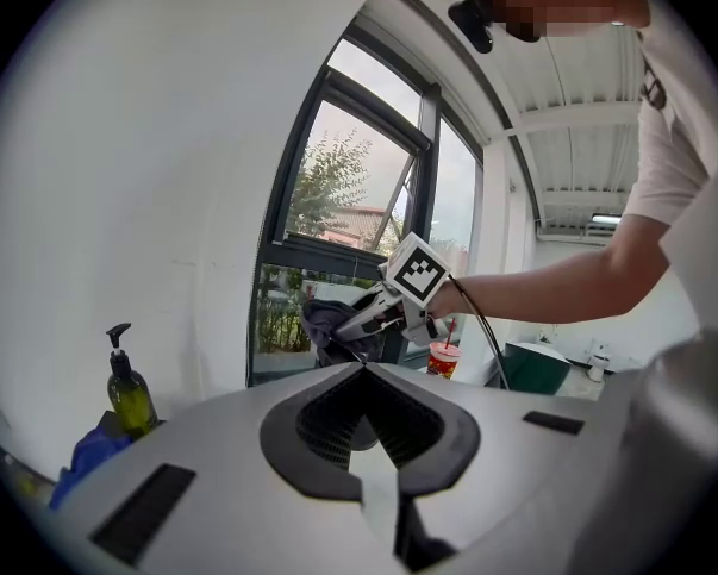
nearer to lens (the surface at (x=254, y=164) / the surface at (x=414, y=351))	surface at (x=254, y=164)
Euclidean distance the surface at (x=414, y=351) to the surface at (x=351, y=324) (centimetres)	128
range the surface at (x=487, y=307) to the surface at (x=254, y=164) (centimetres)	48
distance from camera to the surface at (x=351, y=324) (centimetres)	26
